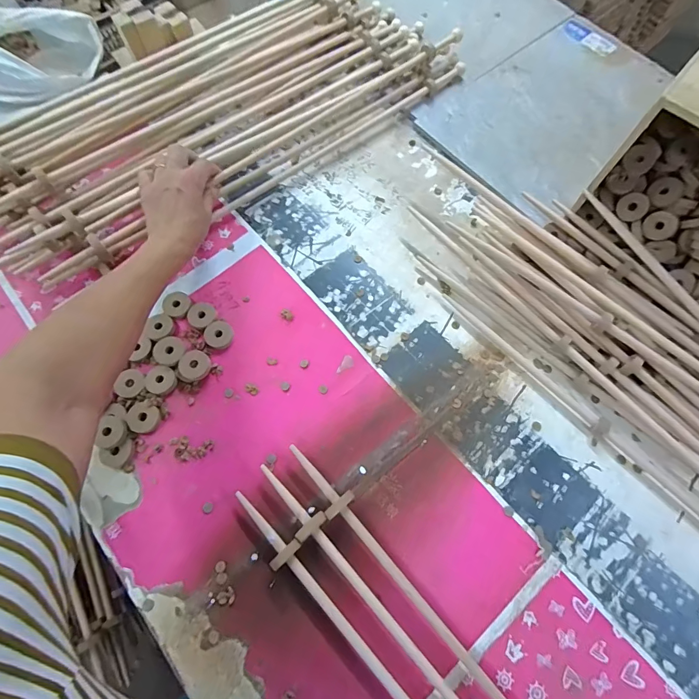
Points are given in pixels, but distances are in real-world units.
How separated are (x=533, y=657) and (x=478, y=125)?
2.264 feet

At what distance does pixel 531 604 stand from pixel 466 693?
0.339 feet

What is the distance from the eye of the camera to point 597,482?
0.454m

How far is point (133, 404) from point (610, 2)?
139.7 cm

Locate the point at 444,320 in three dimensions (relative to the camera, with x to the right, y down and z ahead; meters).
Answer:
(0.124, -0.038, 0.525)

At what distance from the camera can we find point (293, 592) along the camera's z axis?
0.411m

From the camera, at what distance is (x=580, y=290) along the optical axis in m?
0.497

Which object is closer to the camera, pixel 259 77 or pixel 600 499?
pixel 600 499

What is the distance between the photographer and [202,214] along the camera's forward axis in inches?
18.82

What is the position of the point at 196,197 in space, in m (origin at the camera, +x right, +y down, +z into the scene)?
(-0.180, -0.179, 0.475)

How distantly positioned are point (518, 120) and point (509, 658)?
711 millimetres

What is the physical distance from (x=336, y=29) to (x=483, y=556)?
30.98 inches

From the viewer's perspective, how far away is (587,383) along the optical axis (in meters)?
0.477

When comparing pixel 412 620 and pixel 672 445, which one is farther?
pixel 672 445

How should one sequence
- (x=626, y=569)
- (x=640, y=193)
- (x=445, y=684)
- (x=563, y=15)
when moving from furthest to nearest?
(x=563, y=15)
(x=640, y=193)
(x=626, y=569)
(x=445, y=684)

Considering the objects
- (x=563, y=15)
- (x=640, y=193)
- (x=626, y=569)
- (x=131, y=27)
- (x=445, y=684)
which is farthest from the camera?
(x=563, y=15)

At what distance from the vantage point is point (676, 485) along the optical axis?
0.454m

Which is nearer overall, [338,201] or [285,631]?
[285,631]

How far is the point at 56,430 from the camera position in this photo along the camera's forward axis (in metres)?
0.282

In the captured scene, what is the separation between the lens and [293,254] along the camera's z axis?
55.6 centimetres

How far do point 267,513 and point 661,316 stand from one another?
1.679 feet

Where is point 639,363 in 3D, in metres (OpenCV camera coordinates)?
(0.324, 0.016, 0.452)

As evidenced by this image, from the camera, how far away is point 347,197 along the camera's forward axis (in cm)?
59.0
